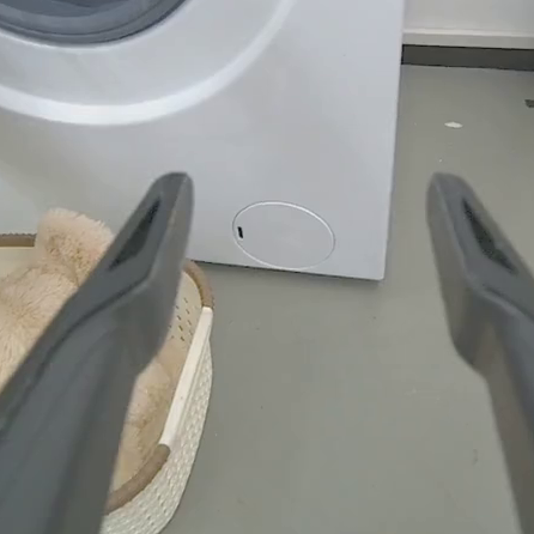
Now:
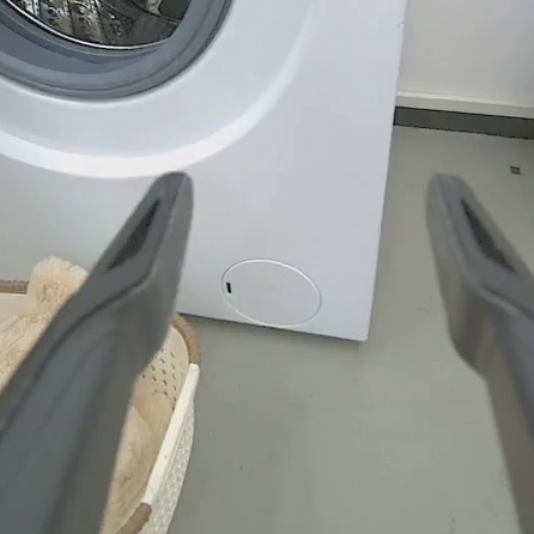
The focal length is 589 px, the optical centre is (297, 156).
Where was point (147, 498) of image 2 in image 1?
[166, 440]
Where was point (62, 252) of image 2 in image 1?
[68, 202]
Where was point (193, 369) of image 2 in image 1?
[206, 312]
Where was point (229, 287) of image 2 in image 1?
[240, 232]
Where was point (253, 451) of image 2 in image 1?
[272, 393]
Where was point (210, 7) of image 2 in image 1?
out of view
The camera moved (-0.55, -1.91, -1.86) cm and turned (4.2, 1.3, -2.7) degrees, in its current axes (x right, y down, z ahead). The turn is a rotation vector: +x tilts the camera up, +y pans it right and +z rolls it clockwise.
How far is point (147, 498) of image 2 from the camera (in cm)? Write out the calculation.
Same point in image 1: (166, 440)
Lens distortion: small
With the camera's turn undone = (166, 440) rotated by (-4.2, -1.3, 2.7) degrees = (132, 490)
Shift in x = 132 - 147 = -15 px
Pixels from centre = 132 - 297 = -165 px
Depth = (focal length * move right - pixels from centre * move ahead) / shift = (589 * (-0.55) - (-165) * (-1.86)) / (-15) = (-323.95 - 306.9) / (-15) = -630.85 / (-15) = 42.1 cm
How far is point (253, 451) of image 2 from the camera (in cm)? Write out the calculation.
Same point in image 1: (272, 393)
Lens distortion: small
With the camera's turn undone = (272, 393) rotated by (-4.2, -1.3, 2.7) degrees = (245, 443)
Shift in x = 245 - 253 = -8 px, too small to triangulate
Depth: about 60.1 cm
